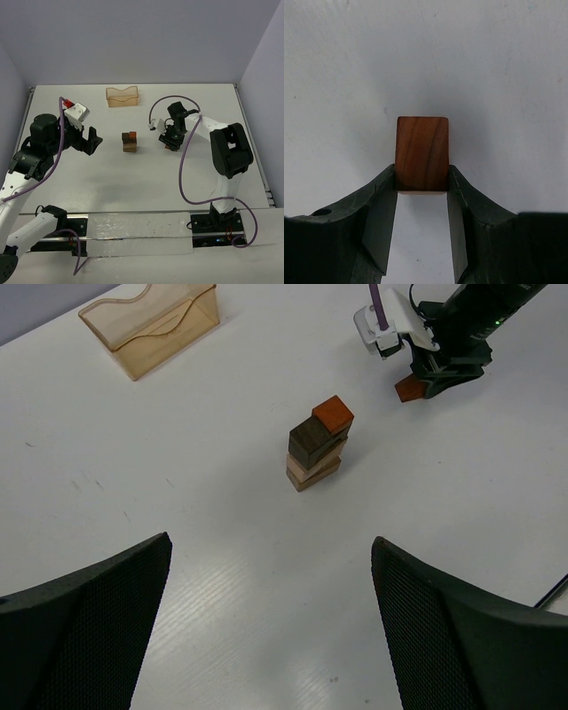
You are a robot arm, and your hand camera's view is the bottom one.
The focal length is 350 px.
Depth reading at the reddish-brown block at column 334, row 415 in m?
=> About 0.330 metres.
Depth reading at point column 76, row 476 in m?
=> About 0.432 metres.
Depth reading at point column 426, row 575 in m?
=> About 0.097 metres.
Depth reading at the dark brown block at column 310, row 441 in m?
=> About 0.321 metres.
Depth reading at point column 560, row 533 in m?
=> About 0.422 metres.
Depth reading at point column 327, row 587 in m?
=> About 0.399 metres.
